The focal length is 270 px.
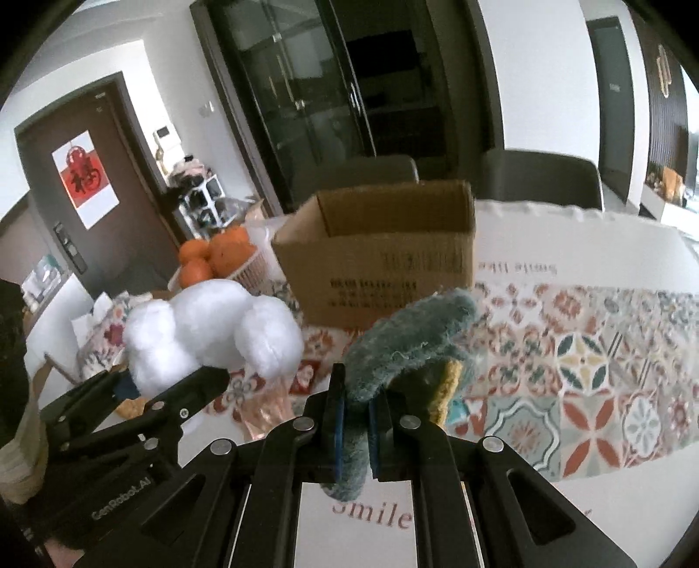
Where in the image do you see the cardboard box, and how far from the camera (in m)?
[385, 262], 0.278 m

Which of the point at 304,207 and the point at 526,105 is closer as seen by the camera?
the point at 304,207

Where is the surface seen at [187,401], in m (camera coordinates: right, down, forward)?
(-0.079, 0.048, 0.104)

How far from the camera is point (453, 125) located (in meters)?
1.238

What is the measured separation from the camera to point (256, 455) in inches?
2.67

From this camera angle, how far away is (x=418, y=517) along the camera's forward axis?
0.154 feet

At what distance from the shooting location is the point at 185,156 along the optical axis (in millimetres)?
1577

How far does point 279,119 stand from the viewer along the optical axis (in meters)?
1.378

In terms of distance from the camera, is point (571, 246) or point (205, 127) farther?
point (205, 127)

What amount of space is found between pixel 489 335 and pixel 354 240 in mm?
211

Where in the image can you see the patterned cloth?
(590,358)

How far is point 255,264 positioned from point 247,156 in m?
1.435

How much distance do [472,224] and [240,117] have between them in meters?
1.768

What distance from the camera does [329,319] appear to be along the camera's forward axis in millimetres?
388

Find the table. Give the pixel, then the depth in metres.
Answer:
(568,245), 0.389 metres

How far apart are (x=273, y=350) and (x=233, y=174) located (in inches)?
76.47

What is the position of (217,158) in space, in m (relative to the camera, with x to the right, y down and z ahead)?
(-0.978, -1.024, 1.558)

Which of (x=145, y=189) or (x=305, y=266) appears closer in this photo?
(x=305, y=266)

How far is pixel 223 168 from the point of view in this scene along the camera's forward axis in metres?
1.611

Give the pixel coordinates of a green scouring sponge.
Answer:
[411, 341]

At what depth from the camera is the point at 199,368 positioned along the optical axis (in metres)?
0.124
